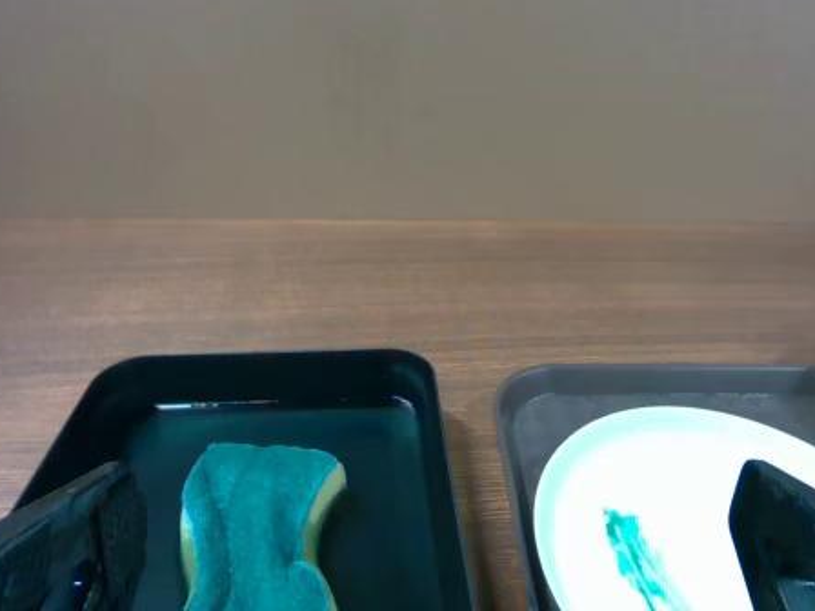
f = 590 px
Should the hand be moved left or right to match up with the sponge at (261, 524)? Easy: left.
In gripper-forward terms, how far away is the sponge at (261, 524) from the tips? Roughly 110mm ahead of the tips.
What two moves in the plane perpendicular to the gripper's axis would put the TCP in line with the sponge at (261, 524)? Shift 75mm left and 131mm down.
